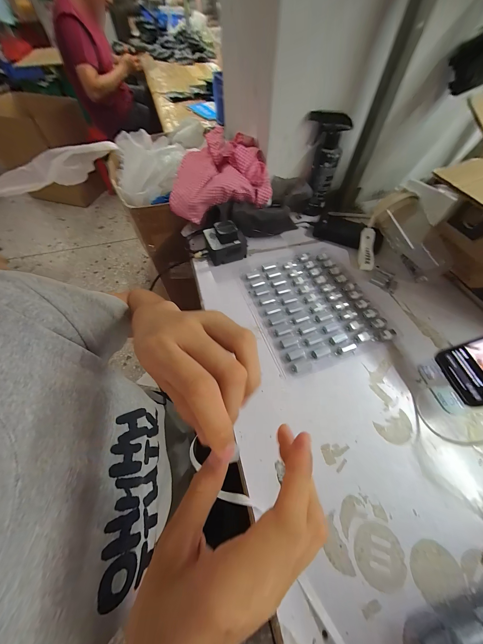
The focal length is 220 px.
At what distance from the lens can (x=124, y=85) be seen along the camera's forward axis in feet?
4.777

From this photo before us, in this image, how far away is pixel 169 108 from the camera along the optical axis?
43.90 inches

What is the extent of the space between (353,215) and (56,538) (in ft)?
2.461

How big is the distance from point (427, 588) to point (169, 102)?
1.736 metres

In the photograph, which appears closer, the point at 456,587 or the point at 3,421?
the point at 3,421

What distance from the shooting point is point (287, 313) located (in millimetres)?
410

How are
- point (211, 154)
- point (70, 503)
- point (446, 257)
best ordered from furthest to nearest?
point (211, 154), point (446, 257), point (70, 503)

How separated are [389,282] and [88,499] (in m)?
0.556

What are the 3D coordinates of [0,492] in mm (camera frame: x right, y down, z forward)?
(-142, 101, 136)

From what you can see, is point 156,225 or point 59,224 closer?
point 156,225

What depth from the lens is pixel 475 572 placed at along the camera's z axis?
0.788ft

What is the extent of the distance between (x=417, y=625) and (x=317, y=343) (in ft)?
1.014

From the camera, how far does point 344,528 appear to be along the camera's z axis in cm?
26.0

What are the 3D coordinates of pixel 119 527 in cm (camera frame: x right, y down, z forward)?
(-10.6, 18.0, 20.0)

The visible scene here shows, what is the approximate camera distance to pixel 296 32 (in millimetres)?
379

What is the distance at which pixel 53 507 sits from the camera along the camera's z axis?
0.534 feet

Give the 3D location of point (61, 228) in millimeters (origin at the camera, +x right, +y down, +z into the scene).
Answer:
(-1375, -717, 1714)

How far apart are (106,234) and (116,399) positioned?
1898mm

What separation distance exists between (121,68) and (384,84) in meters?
1.746

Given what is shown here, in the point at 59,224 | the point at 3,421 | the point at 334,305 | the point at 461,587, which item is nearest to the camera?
the point at 3,421

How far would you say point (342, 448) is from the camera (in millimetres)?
304

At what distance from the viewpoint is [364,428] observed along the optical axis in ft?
1.045

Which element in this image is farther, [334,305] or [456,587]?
[334,305]
